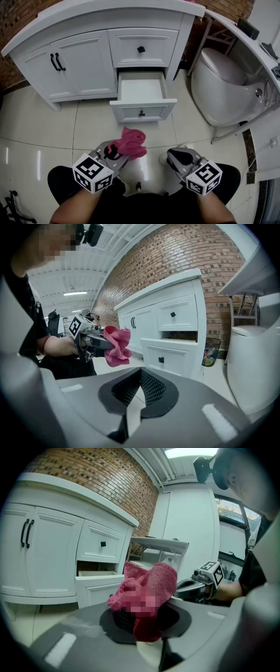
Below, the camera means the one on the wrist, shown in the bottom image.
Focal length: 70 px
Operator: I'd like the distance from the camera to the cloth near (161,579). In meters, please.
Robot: 0.078
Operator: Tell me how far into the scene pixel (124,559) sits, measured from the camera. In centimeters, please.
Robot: 52.7
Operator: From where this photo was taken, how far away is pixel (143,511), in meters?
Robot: 1.162
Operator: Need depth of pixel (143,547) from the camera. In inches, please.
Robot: 48.7
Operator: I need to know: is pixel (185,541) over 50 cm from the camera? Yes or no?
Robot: yes
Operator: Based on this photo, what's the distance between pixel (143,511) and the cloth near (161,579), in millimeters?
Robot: 1499
